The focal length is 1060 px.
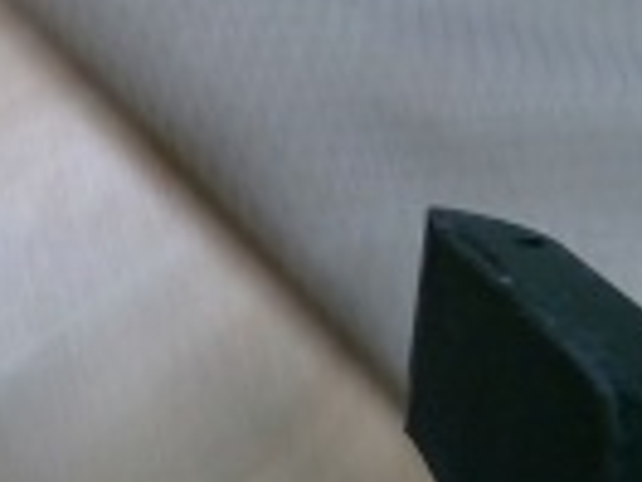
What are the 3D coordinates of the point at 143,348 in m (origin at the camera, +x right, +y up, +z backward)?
(-0.021, -0.012, -0.121)

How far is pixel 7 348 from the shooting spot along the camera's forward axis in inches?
4.58

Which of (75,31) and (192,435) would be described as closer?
(192,435)

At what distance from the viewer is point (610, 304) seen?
0.085 meters

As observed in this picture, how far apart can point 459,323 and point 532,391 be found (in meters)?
0.012

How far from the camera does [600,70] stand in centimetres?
15.8

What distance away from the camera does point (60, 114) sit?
13.3 centimetres

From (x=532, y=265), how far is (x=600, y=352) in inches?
0.55

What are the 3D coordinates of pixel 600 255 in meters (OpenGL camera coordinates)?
(0.032, -0.002, -0.137)

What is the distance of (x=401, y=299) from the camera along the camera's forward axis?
13.2 cm

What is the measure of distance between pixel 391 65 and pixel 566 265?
6.4 centimetres

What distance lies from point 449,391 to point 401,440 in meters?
0.030

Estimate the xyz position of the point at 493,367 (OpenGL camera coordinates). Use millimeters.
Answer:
(13, -10, -88)

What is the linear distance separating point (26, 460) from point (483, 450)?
4.9cm

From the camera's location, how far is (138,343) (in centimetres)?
12.1

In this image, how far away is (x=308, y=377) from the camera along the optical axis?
0.124m

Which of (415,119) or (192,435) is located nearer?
(192,435)

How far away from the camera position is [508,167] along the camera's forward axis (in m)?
0.146

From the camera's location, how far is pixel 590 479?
7.7 cm
